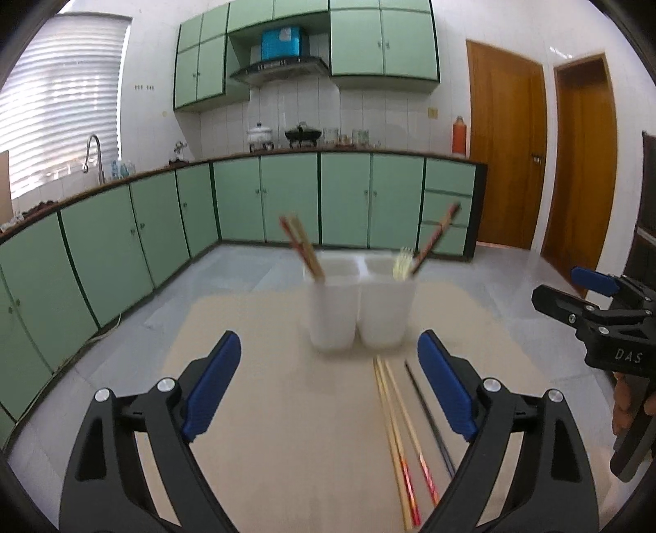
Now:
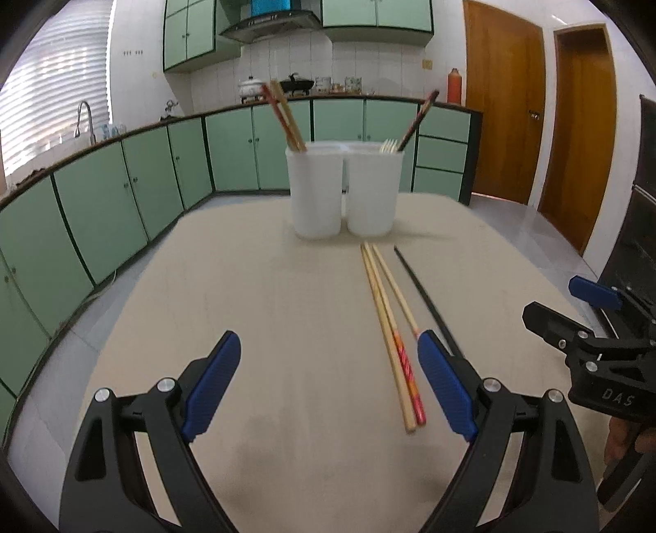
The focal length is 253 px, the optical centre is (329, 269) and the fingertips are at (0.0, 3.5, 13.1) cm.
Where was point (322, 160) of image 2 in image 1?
[341, 290]
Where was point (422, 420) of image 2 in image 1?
[417, 523]
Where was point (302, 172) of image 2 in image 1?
[321, 298]
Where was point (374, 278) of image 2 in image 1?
[386, 404]
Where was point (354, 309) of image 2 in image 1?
[367, 435]
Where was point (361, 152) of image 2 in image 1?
[377, 278]
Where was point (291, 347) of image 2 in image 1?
[312, 470]
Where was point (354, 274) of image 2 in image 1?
[366, 396]
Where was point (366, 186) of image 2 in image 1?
[380, 307]
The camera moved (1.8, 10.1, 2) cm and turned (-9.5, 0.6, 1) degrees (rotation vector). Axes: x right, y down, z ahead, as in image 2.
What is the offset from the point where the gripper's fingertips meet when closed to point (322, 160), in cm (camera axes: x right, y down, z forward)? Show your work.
In image 1: (341, 290)
Lens distortion: too large to triangulate
Depth ≈ 27.8 cm
Right of the camera ≈ -0.8 cm
Down from the camera ≈ -12.8 cm
From the fingertips = (right, down, depth) - fingertips = (-0.8, -12.8, 27.8) - (0.0, 3.5, 13.1) = (-0.8, -16.3, 14.7) cm
Between the fingers? no
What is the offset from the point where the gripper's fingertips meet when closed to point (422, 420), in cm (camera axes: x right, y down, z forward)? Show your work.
In image 1: (417, 523)
Lens distortion: too large to triangulate
Depth ≈ 14.1 cm
Right of the camera ≈ 6.3 cm
Down from the camera ≈ 10.3 cm
From the fingertips = (right, down, depth) - fingertips = (6.3, 10.3, 14.1) - (0.0, 3.5, 13.1) = (6.3, 6.8, 1.0) cm
Between the fingers? no
